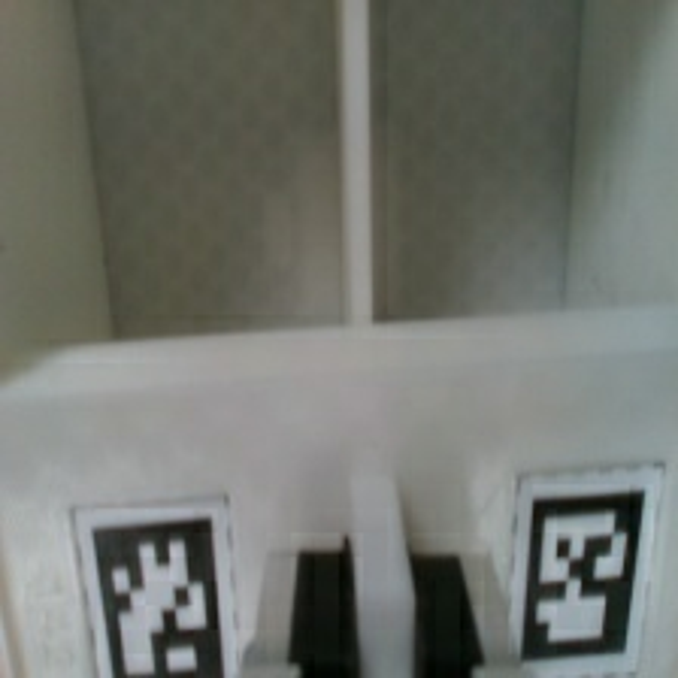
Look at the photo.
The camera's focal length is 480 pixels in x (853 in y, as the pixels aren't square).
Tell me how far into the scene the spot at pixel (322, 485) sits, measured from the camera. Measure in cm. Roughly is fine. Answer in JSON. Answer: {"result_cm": 7}
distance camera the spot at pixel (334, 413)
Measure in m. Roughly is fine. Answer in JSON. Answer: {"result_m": 0.07}
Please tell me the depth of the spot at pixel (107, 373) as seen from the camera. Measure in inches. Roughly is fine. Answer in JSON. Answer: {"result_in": 3}
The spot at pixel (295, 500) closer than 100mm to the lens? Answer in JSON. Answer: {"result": true}
